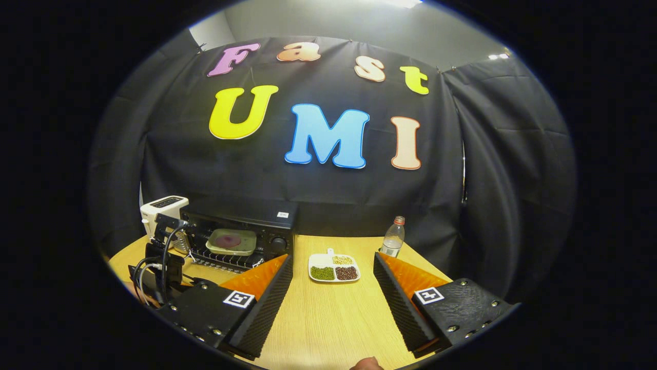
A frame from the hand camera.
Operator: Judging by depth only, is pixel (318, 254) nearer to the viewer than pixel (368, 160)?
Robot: yep
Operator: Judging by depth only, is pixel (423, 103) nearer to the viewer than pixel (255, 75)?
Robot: nope
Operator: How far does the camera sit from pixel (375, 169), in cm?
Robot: 67.7 centimeters
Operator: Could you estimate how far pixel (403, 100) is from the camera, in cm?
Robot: 66.6 centimeters
